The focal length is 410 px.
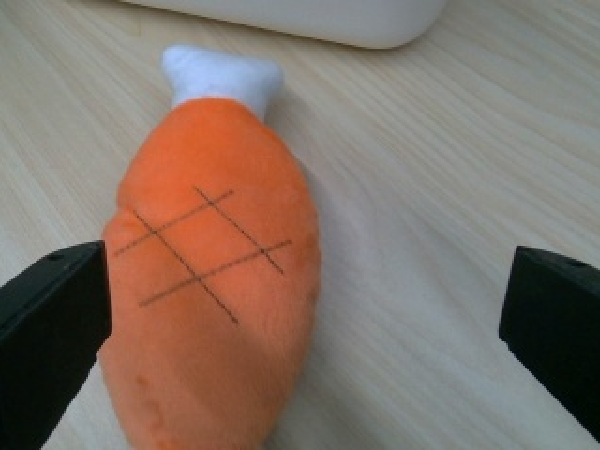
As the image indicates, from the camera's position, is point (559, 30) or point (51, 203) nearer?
point (51, 203)

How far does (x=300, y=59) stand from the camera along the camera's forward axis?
21.8cm

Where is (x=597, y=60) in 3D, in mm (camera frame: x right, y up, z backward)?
(156, 87, -229)

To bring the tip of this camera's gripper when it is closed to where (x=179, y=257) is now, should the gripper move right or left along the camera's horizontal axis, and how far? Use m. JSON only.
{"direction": "left", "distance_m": 0.036}

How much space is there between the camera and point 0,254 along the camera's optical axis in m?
0.166

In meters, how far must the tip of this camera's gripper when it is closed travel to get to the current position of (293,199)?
0.034

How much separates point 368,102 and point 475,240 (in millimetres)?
84

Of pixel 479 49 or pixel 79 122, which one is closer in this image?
pixel 79 122

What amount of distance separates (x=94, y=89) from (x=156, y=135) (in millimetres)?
82

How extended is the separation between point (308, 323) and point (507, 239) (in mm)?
104

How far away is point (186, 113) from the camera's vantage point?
0.501ft

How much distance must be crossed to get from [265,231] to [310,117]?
0.092 meters

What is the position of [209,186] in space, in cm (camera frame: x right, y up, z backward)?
(-3.1, 1.3, -13.5)

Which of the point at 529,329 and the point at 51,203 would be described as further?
the point at 51,203

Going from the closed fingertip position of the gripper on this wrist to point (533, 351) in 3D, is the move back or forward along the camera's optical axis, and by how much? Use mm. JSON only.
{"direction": "back", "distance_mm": 28}

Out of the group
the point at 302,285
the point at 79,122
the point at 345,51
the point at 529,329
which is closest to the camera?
the point at 529,329

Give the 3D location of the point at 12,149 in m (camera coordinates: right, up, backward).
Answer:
(-0.141, 0.037, -0.186)

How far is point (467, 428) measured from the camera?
0.155 metres

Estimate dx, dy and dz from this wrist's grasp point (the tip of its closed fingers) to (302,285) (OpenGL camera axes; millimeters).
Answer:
(2, -13, -20)

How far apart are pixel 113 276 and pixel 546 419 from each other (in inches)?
6.43

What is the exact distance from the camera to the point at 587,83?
0.730 ft

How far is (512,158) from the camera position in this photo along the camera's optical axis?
20.2 cm

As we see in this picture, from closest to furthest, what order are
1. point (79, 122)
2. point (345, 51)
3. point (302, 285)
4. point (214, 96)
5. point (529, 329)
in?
point (529, 329) → point (302, 285) → point (214, 96) → point (79, 122) → point (345, 51)

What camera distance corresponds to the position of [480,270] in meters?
0.179

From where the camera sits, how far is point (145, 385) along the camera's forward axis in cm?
11.4

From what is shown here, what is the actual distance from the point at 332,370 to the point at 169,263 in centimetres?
7.7

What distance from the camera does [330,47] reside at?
0.727 ft
